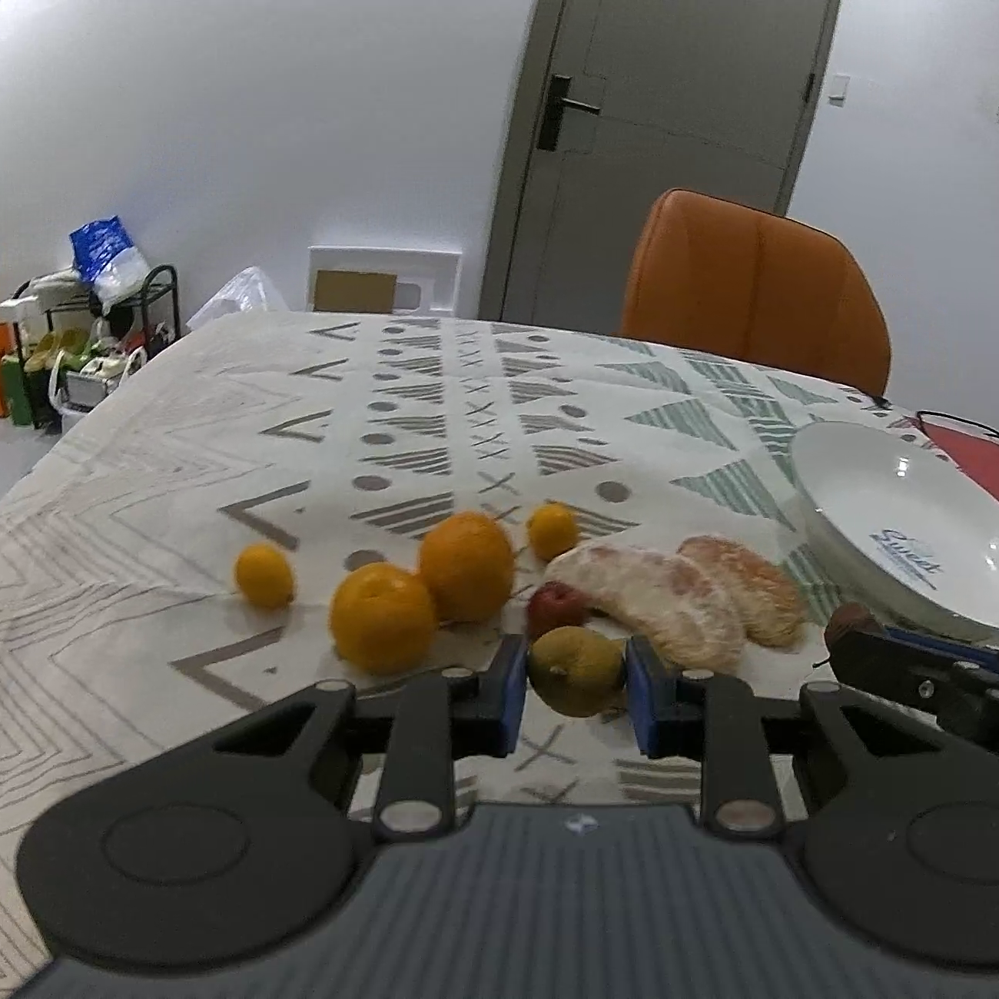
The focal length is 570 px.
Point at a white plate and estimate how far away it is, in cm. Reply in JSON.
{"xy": [898, 522], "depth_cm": 35.3}
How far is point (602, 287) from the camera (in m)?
1.65
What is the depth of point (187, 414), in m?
0.29
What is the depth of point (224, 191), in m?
1.24
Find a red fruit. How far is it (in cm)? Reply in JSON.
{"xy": [556, 605], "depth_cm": 21.6}
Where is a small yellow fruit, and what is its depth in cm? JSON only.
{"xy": [262, 570], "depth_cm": 19.5}
